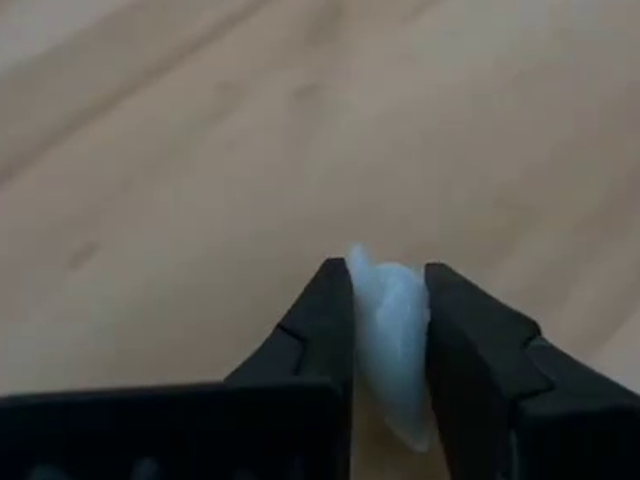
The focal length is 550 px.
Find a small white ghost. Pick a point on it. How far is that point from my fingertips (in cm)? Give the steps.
Where the fingertips would meet: at (412, 294), depth ≈ 11.0 cm
Small white ghost: at (388, 286), depth ≈ 10.2 cm
Ahead = object depth − fingertip depth = 10.2 − 11.0 = -0.8 cm
Right of the fingertips ≈ -0.5 cm
Down from the fingertips ≈ -0.3 cm
Total distance = √(ahead² + right² + down²) = √((-0.8)² + (-0.5)² + (-0.3)²) = 1.0 cm
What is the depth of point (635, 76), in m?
0.131
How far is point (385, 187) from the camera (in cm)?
11.9
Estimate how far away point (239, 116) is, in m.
0.125
